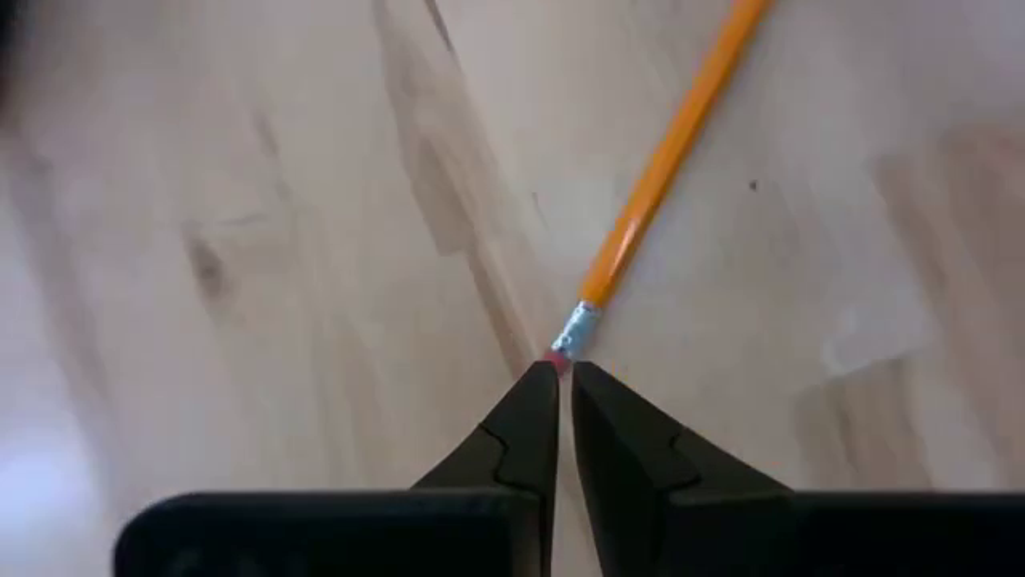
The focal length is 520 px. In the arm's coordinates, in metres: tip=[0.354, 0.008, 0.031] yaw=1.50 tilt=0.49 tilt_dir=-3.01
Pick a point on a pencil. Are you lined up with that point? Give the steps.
Pencil: pixel (665, 161)
Spot straight below the gripper: (567, 380)
Gap right in the image ≈ 0.026 m
Gap up in the image ≈ 0.055 m
Image right, in the arm's axes = (cos(yaw), sin(yaw)) = (cos(1.50), sin(1.50)) = (0.071, 0.997)
Image up, in the arm's axes = (-sin(yaw), cos(yaw)) = (-0.997, 0.071)
Move = gap right × image right + gap up × image up = 0.026 × (0.071, 0.997) + 0.055 × (-0.997, 0.071) = (-0.053, 0.030) m
Goal = tip + move = (0.354, 0.008) + (-0.053, 0.030) = (0.301, 0.038) m
Length of the move = √((-0.053)² + 0.030²) = 0.061 m
Lined up (within 0.02 m)? 0.061 ≥ 0.02, so no
